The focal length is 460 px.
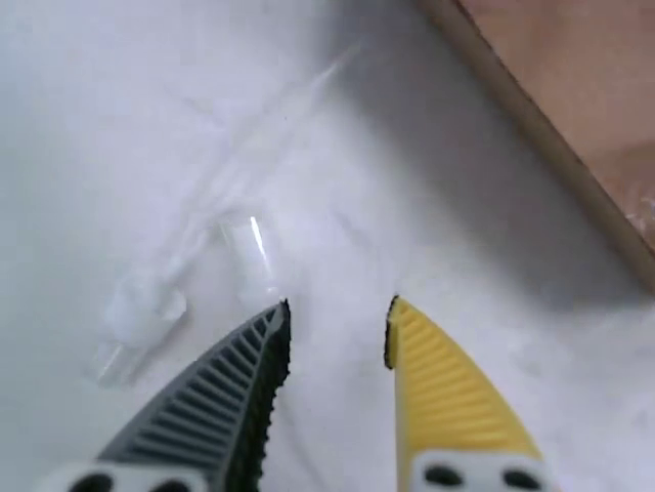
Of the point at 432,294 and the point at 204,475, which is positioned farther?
the point at 432,294

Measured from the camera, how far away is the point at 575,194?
5.81 inches

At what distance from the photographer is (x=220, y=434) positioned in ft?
0.280

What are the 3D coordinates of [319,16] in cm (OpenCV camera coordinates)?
(-0.2, -6.8, 13.6)

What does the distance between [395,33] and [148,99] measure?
0.079 m

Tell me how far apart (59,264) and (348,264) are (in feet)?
0.343

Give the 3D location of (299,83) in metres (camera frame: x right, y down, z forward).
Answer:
(-0.009, -0.051, 0.143)

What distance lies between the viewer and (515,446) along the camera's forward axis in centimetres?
8.2

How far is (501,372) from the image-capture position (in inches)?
6.78

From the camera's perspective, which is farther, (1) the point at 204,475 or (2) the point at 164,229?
(2) the point at 164,229

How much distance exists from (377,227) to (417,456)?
8.7cm

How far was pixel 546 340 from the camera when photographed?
0.547ft

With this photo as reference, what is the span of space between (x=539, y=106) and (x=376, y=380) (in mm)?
110

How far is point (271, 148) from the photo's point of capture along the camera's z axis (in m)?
0.150

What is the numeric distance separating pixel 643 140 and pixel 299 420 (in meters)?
0.153

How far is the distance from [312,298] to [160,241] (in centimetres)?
5.7

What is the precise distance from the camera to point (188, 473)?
76 mm

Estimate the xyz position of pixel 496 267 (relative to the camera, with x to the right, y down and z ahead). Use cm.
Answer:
(5.8, 0.6, 15.9)

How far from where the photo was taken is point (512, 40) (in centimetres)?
12.9

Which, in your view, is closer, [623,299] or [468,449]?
[468,449]

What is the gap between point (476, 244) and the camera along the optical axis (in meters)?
0.156
